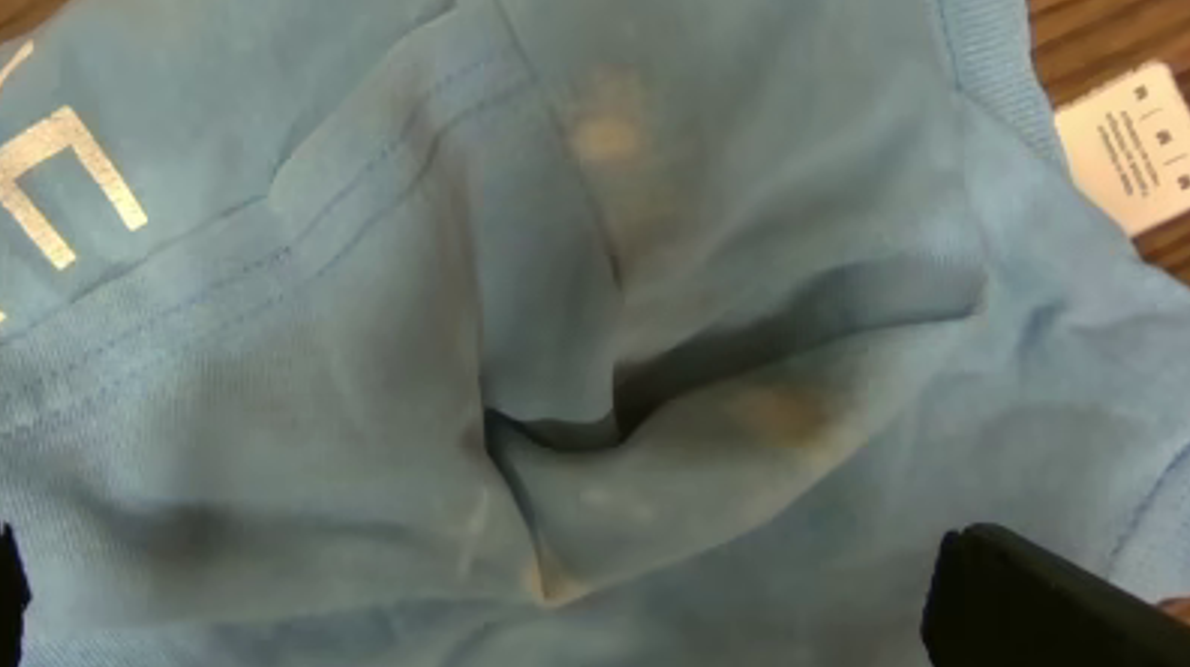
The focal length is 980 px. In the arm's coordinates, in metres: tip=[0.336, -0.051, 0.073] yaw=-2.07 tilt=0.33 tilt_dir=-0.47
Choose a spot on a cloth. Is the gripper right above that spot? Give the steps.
Cloth: at (479, 292)
Where the gripper would land: (478, 395)
Offset right in the picture: about 0.000 m
Offset up in the picture: about 0.016 m
Picture right, in the arm's axes = (cos(yaw), sin(yaw)) = (cos(-2.07), sin(-2.07)) = (-0.479, -0.878)
Picture up, in the arm's axes = (-sin(yaw), cos(yaw)) = (0.878, -0.479)
Move = offset right * picture right + offset up * picture up = 0.000 * (-0.479, -0.878) + 0.016 * (0.878, -0.479) = (0.014, -0.008) m
Goal = tip + move = (0.336, -0.051) + (0.014, -0.008) = (0.350, -0.059) m
Distance to move = sqrt(0.014^2 + (-0.008)^2) = 0.016 m
Lined up (within 0.02 m)? 0.016 < 0.02, so yes
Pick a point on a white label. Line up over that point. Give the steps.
White label: at (1128, 127)
Where the gripper would land: (478, 395)
Offset right in the picture: about 0.114 m
Offset up in the picture: about 0.044 m
Picture right, in the arm's axes = (cos(yaw), sin(yaw)) = (cos(-2.07), sin(-2.07)) = (-0.479, -0.878)
Picture up, in the arm's axes = (-sin(yaw), cos(yaw)) = (0.878, -0.479)
Move = offset right * picture right + offset up * picture up = 0.114 * (-0.479, -0.878) + 0.044 * (0.878, -0.479) = (-0.016, -0.121) m
Goal = tip + move = (0.336, -0.051) + (-0.016, -0.121) = (0.320, -0.172) m
Distance to move = sqrt((-0.016)^2 + (-0.121)^2) = 0.122 m
Lined up already (within 0.02 m)? 0.122 >= 0.02, so no
